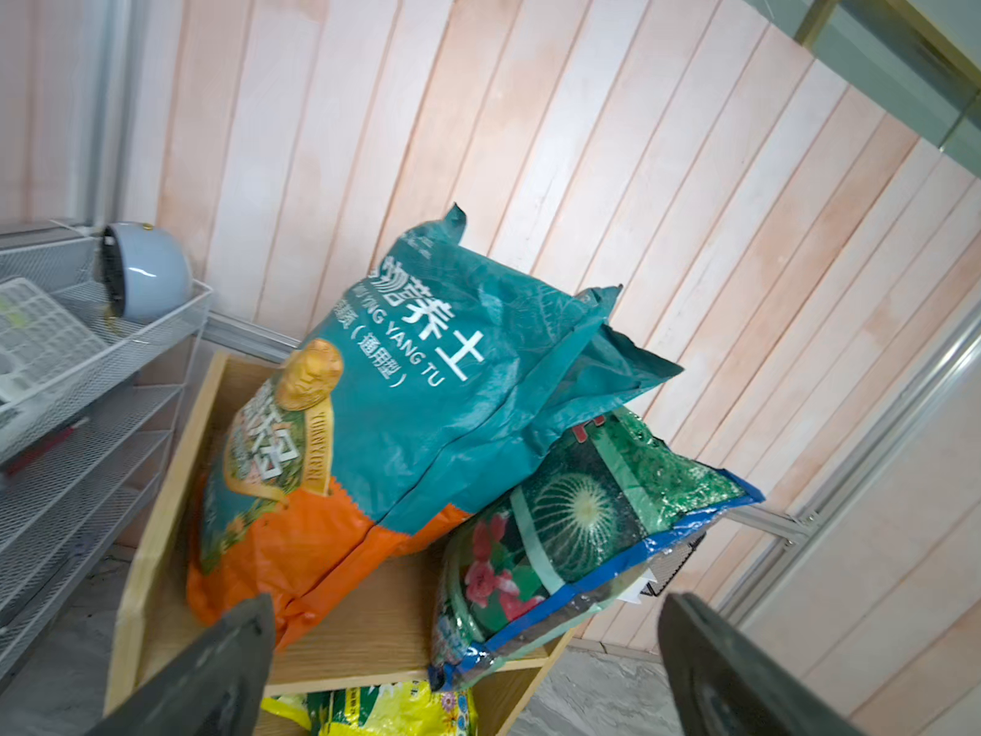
* **the bag at (429, 392) distance from lens:** 25.6 cm.
* **the bag at (429, 392) left/right of gripper:** Left.
